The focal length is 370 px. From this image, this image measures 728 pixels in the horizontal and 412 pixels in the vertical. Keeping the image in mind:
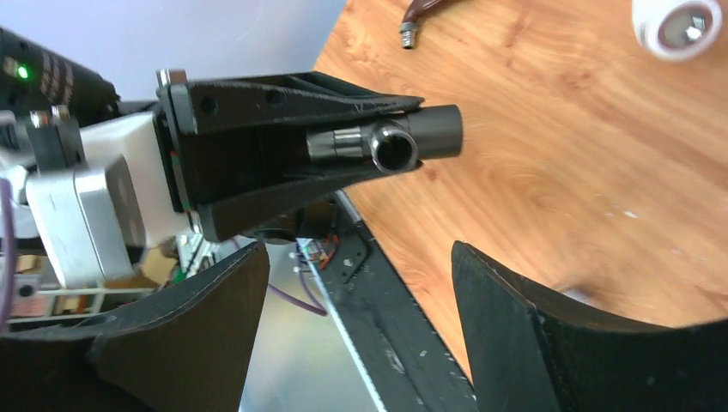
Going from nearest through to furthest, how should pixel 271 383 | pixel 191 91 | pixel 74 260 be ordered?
pixel 74 260 < pixel 191 91 < pixel 271 383

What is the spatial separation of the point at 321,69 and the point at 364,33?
10.8 centimetres

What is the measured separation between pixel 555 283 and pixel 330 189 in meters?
0.232

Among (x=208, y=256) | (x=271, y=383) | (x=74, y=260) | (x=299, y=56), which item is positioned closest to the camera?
(x=74, y=260)

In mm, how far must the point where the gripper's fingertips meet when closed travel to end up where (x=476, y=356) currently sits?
63

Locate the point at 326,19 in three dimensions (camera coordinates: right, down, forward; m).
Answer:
(-0.060, -0.332, 0.659)

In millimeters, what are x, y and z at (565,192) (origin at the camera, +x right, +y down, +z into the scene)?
(179, -10, 321)

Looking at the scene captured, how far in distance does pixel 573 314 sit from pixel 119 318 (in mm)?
89

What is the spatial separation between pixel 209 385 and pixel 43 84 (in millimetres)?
175

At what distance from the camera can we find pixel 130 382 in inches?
2.44

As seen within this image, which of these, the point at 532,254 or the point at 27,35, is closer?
the point at 532,254

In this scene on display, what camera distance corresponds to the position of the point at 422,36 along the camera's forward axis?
1.530 ft

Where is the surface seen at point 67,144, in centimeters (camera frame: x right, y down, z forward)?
(-10.0, -2.0, 12.4)

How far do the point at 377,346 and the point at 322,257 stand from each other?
15.7 centimetres

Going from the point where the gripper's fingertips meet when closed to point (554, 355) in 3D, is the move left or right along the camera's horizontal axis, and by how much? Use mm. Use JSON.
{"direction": "right", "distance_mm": 41}

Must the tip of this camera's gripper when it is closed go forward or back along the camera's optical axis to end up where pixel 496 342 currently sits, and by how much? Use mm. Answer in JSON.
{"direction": "back", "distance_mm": 54}

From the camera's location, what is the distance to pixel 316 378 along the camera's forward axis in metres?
0.537

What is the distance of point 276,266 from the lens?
0.659 metres

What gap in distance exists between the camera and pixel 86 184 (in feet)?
0.401

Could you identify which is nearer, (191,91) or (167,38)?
(191,91)

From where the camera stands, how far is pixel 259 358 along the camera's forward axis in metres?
0.662

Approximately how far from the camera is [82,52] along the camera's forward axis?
1.754 feet

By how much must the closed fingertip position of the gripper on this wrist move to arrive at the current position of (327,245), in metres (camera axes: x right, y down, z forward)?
(-0.042, 0.044, 0.391)

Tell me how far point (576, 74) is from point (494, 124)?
83mm

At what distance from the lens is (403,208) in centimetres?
45.7

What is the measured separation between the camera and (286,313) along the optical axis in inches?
24.18

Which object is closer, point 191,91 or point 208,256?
point 191,91
